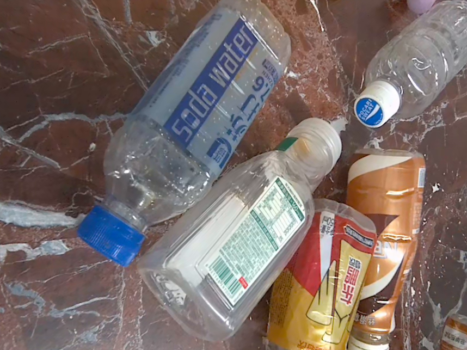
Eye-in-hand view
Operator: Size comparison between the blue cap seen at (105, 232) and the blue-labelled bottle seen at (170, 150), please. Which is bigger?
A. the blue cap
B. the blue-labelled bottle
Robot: B.
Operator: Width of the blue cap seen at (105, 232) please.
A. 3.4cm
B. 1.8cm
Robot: B.
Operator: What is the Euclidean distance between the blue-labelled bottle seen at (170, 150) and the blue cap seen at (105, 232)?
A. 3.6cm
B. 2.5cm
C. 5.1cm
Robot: C.
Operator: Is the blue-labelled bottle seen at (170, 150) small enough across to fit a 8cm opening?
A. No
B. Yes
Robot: B.
